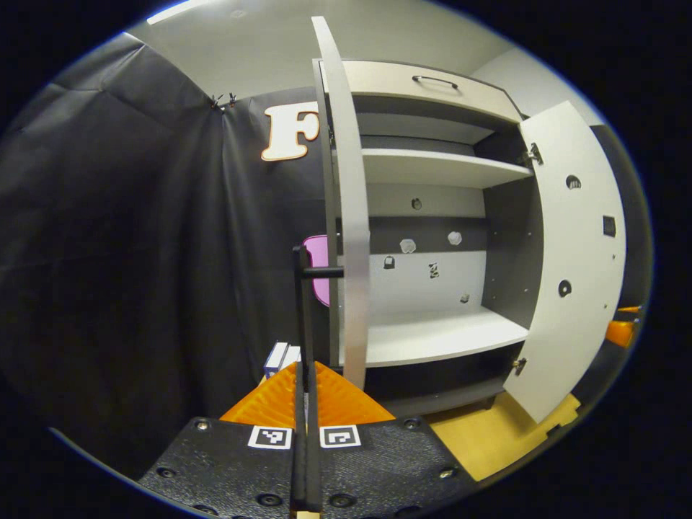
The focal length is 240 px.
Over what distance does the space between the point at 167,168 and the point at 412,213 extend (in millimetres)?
672

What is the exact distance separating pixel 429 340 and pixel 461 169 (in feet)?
1.436

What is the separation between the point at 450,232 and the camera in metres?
0.646

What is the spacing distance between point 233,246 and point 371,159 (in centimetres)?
56.2

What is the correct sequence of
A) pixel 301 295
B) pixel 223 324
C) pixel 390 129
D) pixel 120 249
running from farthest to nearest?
pixel 223 324 > pixel 390 129 > pixel 120 249 > pixel 301 295

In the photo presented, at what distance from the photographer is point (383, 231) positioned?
2.083 feet

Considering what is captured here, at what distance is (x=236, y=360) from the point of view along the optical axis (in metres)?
0.683

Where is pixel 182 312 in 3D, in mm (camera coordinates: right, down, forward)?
(-418, 159, 471)

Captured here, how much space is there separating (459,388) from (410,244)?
501 mm

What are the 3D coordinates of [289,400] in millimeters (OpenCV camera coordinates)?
(-22, 72, 83)

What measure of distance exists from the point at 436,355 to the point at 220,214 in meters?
0.759

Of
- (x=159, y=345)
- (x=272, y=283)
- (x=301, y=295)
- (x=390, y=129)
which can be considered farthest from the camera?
(x=272, y=283)

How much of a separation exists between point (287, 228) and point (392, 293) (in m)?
0.407

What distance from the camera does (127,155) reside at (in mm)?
263

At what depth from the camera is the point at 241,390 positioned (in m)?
0.673

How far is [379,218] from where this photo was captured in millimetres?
628

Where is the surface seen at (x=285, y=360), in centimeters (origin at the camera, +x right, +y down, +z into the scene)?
(-14.3, 29.0, 51.1)

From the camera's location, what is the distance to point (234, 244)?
71.5 cm

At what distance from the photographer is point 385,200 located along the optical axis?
2.033 feet

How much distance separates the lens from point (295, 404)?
79 mm

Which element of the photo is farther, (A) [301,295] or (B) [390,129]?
(B) [390,129]

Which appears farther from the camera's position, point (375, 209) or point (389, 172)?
point (375, 209)

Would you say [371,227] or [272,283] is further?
[272,283]
